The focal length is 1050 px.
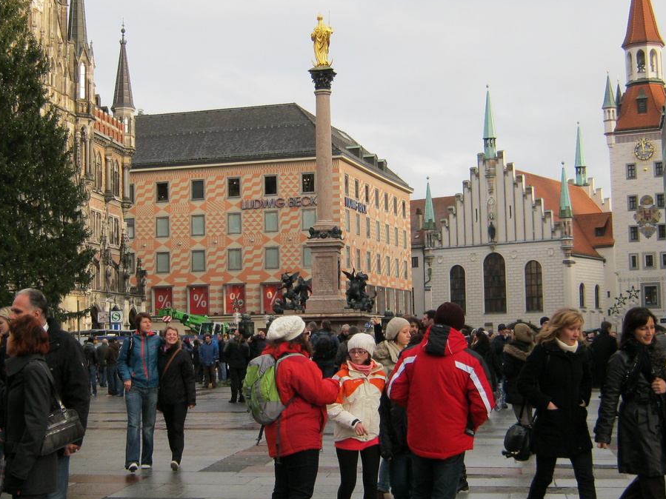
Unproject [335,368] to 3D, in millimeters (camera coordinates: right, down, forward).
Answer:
(50, 2251, 19943)

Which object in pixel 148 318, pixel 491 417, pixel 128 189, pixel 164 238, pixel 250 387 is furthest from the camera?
pixel 164 238

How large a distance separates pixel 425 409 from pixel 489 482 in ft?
15.4

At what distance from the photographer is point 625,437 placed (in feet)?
26.2

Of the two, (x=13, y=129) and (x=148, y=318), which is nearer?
(x=148, y=318)

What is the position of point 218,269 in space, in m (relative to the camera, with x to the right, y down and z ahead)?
(-8.03, 1.37, 73.17)

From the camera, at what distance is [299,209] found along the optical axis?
236ft

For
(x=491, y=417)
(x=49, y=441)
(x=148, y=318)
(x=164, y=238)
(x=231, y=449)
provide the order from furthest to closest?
(x=164, y=238) → (x=491, y=417) → (x=231, y=449) → (x=148, y=318) → (x=49, y=441)

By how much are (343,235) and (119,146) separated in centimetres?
1766

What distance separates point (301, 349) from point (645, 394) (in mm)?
2604

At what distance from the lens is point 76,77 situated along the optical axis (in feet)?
173

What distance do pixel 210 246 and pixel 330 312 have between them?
37.4 m

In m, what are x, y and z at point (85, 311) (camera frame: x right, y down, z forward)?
(-11.46, 2.86, 48.17)

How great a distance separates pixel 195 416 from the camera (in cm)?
2157

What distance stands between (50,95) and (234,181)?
33.2 meters

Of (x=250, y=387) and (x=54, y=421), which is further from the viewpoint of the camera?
(x=250, y=387)

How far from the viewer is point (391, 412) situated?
28.0 ft

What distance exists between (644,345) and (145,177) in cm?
6915

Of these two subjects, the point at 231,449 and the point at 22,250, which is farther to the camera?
the point at 22,250

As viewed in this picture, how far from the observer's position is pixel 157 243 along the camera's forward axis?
244ft

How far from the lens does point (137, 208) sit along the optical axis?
7494 cm

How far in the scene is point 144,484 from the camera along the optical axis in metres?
11.4

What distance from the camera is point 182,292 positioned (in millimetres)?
73657
